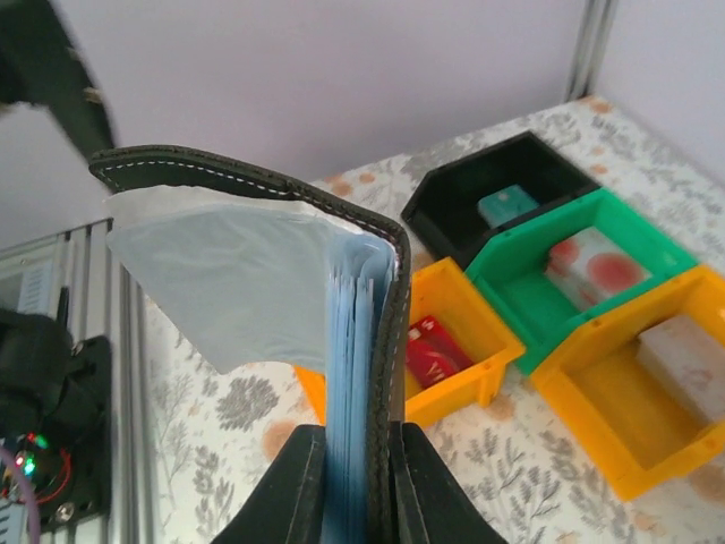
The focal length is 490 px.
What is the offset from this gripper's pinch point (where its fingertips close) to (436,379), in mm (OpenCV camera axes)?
(69, 65, 360)

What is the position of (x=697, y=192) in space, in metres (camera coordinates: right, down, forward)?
(0.407, -0.097, 0.595)

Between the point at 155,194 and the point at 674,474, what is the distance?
0.393 m

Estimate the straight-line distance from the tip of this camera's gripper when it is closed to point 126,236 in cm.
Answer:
7.9

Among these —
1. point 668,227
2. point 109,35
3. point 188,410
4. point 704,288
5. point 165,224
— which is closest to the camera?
point 165,224

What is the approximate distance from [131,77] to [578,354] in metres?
0.558

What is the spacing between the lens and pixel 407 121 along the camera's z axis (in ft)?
2.376

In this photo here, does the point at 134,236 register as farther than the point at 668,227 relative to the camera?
No

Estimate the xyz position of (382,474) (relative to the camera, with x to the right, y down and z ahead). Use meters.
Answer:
(0.003, 0.029, 0.070)

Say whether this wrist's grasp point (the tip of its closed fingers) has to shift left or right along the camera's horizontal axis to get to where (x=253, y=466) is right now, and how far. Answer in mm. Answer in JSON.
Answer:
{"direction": "left", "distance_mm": 101}

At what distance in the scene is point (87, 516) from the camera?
421 mm

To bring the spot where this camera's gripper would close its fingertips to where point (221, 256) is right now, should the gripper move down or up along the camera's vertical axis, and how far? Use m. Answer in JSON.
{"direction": "up", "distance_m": 0.039}

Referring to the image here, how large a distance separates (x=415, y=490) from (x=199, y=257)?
0.274 ft

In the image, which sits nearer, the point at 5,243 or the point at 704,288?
the point at 704,288

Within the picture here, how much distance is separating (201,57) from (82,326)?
1.139 feet

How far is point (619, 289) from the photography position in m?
0.470

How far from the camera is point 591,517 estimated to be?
0.388m

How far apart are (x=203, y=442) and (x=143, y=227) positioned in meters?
0.397

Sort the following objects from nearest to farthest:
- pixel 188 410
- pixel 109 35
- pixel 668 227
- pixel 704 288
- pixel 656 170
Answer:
1. pixel 704 288
2. pixel 188 410
3. pixel 109 35
4. pixel 668 227
5. pixel 656 170

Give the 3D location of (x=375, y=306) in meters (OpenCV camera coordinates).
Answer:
(0.002, 0.007, 0.092)

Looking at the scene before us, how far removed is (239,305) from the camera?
0.136 meters

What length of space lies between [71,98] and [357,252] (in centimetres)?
12.8

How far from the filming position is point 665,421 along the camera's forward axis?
42.7 centimetres

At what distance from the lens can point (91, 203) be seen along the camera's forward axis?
2.165 feet

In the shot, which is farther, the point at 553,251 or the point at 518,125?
the point at 518,125

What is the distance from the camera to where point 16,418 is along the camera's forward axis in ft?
1.257

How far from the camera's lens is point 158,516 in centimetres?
42.3
